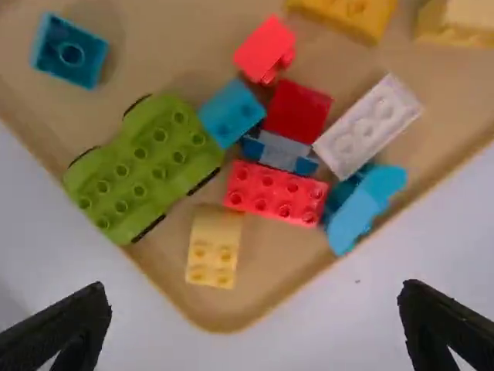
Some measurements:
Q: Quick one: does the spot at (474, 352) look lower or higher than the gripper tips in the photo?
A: lower
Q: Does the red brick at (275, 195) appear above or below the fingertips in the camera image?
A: above
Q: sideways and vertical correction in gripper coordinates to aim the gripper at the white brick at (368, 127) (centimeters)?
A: right by 7.0; up by 2.5
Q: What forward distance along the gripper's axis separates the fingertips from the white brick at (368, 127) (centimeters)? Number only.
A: 11.3
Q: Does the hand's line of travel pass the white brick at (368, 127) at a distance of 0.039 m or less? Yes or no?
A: no
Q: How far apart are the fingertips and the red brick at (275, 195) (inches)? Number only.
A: 4.2
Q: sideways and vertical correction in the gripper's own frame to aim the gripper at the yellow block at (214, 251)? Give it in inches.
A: left by 1.0; down by 2.0
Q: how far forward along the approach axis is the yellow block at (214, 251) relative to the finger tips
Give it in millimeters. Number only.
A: 87
